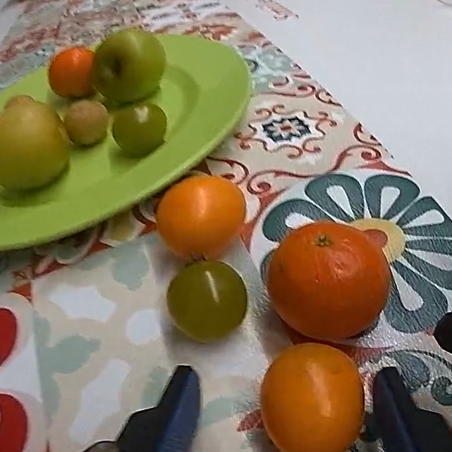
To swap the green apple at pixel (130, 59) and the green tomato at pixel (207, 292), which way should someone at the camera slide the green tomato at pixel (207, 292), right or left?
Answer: Left
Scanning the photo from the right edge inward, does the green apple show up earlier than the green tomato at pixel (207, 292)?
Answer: No
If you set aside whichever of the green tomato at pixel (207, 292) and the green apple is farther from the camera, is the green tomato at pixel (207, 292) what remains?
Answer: Yes
